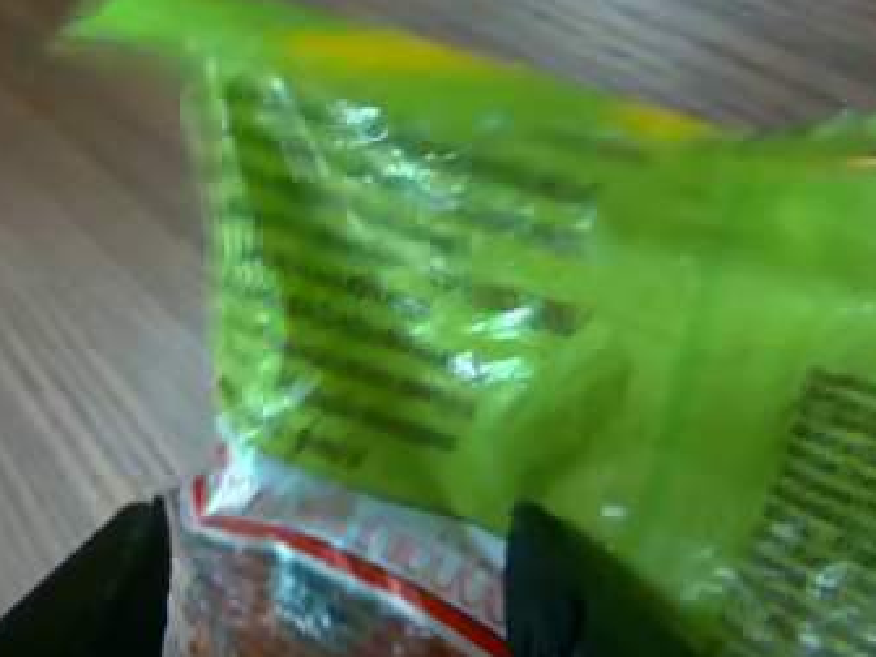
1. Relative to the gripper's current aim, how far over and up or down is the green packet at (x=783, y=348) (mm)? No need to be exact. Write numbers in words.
Right: forty-two millimetres, then up: twenty-eight millimetres
